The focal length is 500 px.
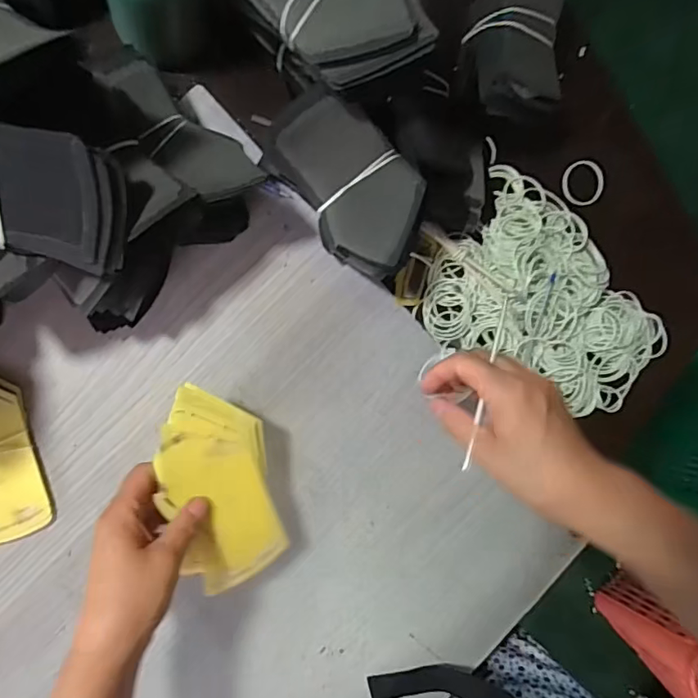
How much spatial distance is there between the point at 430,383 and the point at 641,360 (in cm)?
26.9

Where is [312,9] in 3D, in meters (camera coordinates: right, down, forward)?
(-0.026, -0.219, 0.347)

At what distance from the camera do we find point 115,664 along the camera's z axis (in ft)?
0.911

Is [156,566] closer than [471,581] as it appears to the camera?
Yes

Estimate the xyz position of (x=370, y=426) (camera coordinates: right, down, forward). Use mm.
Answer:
(18, 75, 470)

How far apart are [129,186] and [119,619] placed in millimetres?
279

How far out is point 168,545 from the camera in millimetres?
324

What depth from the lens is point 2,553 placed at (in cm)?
38.7

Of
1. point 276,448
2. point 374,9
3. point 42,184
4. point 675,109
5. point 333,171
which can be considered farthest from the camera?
point 675,109

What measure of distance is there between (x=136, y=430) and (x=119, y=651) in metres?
0.187

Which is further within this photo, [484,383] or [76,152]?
[484,383]

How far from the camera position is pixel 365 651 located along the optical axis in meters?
0.458

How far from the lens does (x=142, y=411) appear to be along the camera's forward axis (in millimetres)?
421

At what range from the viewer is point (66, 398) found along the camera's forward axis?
0.407 meters

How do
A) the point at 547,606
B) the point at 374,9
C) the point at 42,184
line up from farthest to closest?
1. the point at 547,606
2. the point at 374,9
3. the point at 42,184

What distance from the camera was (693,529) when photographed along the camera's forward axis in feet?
1.120

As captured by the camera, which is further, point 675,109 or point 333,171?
point 675,109

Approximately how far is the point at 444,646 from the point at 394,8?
52.2 centimetres

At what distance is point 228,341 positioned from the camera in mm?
442

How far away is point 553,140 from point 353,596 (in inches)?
18.98

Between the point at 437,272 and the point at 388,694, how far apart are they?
0.402m

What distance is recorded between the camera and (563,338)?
0.509m

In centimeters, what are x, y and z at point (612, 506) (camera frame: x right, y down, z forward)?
(15.9, 9.8, 31.9)
